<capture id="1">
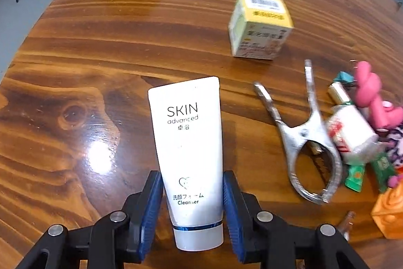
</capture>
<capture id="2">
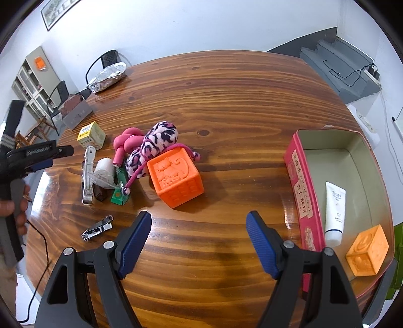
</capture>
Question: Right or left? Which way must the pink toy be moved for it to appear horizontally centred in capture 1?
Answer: left

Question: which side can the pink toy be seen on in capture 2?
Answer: left

